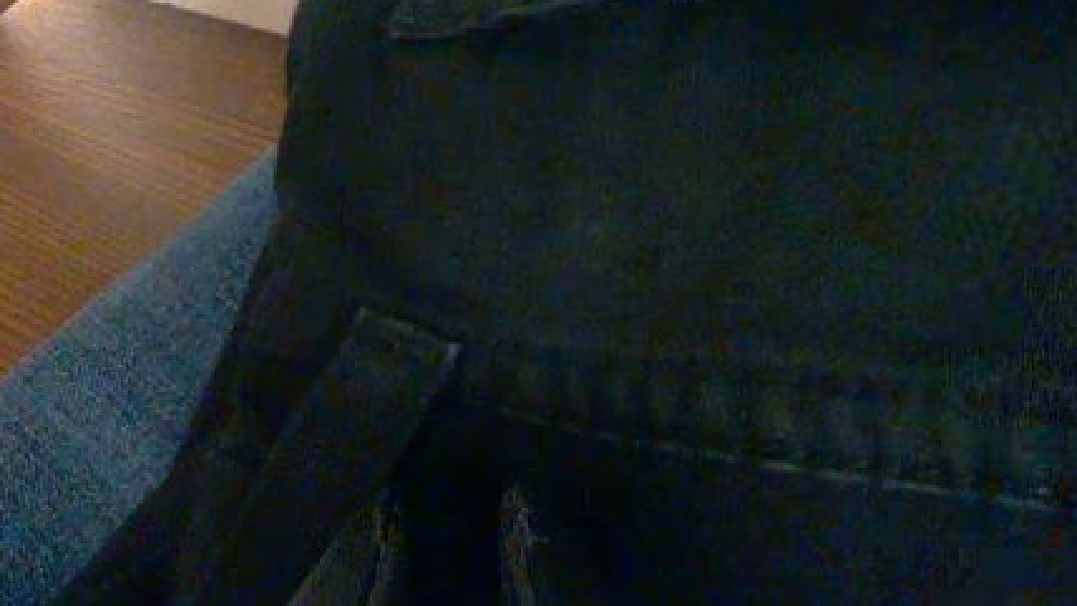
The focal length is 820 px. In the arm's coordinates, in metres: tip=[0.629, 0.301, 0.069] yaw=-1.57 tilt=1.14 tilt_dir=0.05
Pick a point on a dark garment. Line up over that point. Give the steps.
Dark garment: at (773, 144)
Going straight down, the gripper lands at: (453, 526)
Offset right in the image ≈ 0.036 m
Offset up in the image ≈ 0.028 m
Image right, in the arm's axes = (cos(yaw), sin(yaw)) = (cos(-1.57), sin(-1.57)) = (0.001, -1.000)
Image up, in the arm's axes = (-sin(yaw), cos(yaw)) = (1.000, 0.001)
Move = offset right · image right + offset up · image up = 0.036 · (0.001, -1.000) + 0.028 · (1.000, 0.001) = (0.028, -0.036) m
Target = tip + move = (0.629, 0.301) + (0.028, -0.036) = (0.657, 0.265) m
Distance to move = √(0.028² + (-0.036)²) = 0.046 m
Lined up already (within 0.02 m)? 0.046 ≥ 0.02, so no
